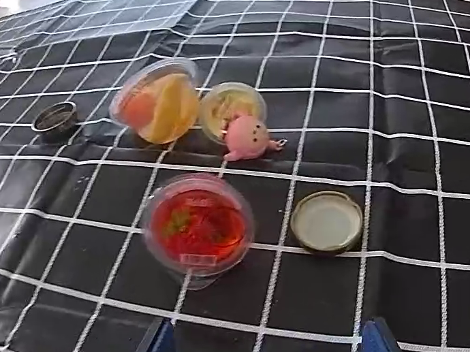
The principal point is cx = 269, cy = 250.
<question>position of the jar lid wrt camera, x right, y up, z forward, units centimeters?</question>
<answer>(3.4, 0.1, 24.0)</answer>
